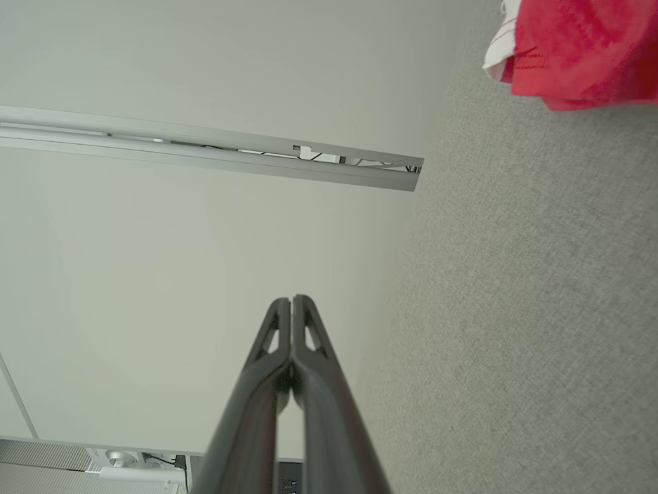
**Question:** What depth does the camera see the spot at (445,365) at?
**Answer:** 26.8 cm

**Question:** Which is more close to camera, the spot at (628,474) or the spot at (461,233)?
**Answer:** the spot at (628,474)

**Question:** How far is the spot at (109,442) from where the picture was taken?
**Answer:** 92.4 cm

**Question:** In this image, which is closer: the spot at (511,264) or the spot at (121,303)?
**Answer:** the spot at (511,264)

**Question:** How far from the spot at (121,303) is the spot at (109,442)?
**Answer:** 51.0 cm

